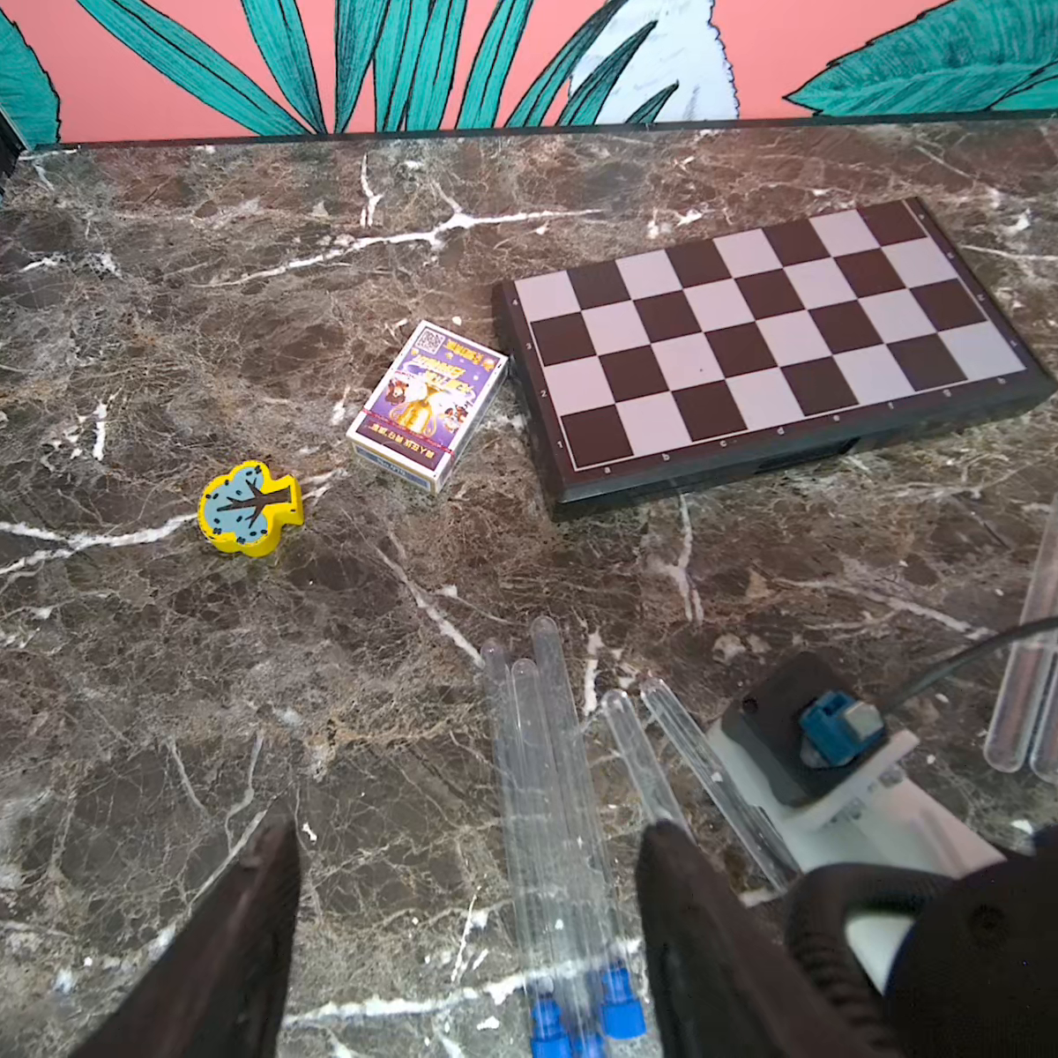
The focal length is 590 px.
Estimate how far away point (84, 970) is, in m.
0.255
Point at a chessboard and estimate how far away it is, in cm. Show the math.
Pixel: (775, 346)
Edge pixels: (527, 400), (990, 299)
Size in the image = √((990 - 527)² + (400 - 299)²) = 474 px
Physical size ≈ 27.8 cm
Distance from the camera = focal length · physical size / size in the image = 590 · 27.8 / 474 = 34.6 cm
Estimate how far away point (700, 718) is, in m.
0.286
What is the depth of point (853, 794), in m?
0.162
